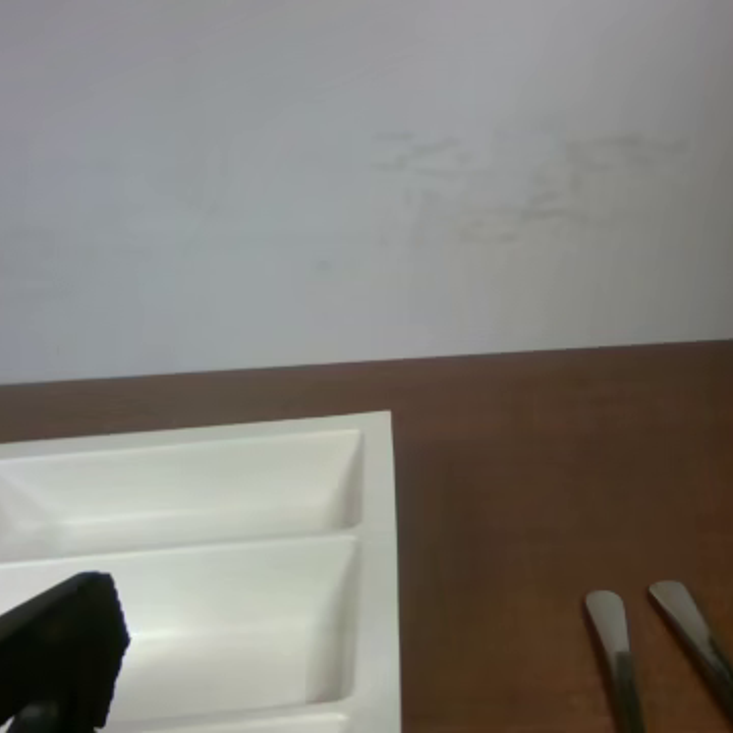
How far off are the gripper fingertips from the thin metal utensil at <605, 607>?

27.9 cm.

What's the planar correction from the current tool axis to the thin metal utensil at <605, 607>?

9.0 cm to the right; 18.6 cm down.

